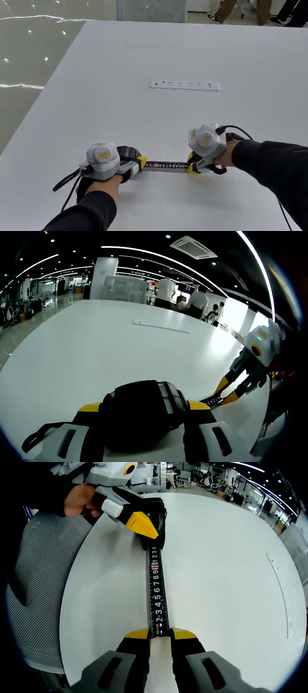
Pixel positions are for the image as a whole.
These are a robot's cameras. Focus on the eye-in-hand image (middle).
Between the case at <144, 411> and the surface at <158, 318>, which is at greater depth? the surface at <158, 318>
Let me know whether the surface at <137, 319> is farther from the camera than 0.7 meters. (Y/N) N
